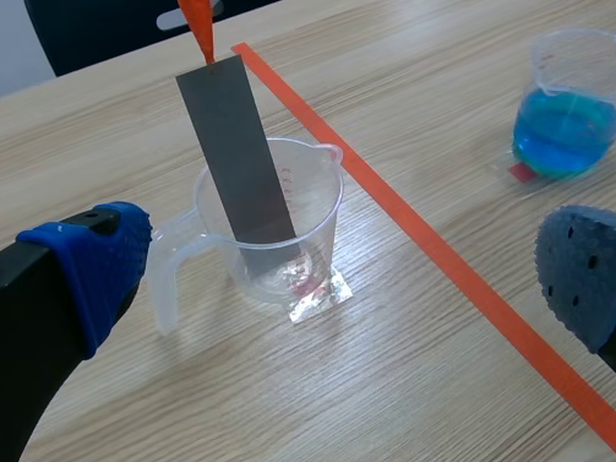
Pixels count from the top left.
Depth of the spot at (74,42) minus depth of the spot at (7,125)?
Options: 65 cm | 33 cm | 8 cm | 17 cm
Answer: 17 cm
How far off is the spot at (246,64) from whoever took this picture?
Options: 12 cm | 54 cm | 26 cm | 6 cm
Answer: 54 cm
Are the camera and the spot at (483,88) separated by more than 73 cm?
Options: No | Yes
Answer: No
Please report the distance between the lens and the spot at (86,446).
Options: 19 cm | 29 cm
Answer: 29 cm
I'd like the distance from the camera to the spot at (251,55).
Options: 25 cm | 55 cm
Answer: 55 cm
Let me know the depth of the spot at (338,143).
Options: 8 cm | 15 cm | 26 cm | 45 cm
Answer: 45 cm
